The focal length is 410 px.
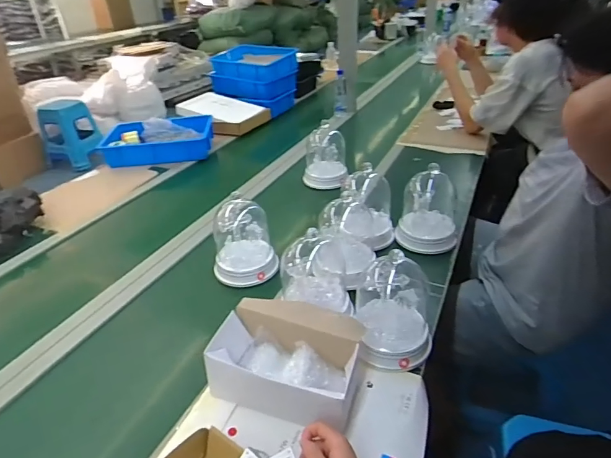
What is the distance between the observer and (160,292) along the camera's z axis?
3.269 ft

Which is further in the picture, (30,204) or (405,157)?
(405,157)

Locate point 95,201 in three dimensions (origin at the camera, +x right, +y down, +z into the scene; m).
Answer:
(-0.751, -0.099, 1.481)

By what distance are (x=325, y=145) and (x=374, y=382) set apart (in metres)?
0.873

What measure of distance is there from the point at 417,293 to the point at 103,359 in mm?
708

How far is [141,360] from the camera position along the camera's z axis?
97.3 cm

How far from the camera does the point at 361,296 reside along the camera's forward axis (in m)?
0.748

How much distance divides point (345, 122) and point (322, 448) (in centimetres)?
161.7

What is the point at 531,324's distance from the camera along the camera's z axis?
986mm

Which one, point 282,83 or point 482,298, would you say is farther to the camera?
point 282,83

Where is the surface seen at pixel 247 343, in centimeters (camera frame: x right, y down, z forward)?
(-10.1, 20.0, 72.3)

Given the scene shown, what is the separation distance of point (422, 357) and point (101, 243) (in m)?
1.436

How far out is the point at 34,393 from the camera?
2.838 feet

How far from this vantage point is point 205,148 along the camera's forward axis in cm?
165.9

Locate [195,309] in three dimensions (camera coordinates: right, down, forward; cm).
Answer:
(-26.8, 19.7, 101.0)

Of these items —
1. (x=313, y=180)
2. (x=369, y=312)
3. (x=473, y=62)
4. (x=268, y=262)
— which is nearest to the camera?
(x=369, y=312)

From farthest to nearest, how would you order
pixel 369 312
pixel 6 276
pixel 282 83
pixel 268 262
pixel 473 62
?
pixel 282 83 > pixel 473 62 > pixel 6 276 > pixel 268 262 > pixel 369 312

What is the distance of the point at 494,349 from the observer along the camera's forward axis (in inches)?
41.73

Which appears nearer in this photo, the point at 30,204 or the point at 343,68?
the point at 30,204

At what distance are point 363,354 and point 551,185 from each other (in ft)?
1.812

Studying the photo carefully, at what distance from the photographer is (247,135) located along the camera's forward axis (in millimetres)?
1973

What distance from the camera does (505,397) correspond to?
1203 millimetres

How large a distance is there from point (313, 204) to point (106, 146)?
0.889 metres
